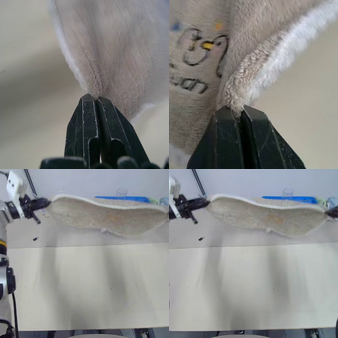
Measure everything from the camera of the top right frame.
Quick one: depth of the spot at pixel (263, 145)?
Estimated at 6.8 cm.
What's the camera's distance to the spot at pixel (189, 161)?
Roughly 6.5 cm.
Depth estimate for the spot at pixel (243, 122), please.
Roughly 8.1 cm.
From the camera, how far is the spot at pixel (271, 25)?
Maybe 12.1 cm.
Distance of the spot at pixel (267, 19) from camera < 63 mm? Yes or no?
no
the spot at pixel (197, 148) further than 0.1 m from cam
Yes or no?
no
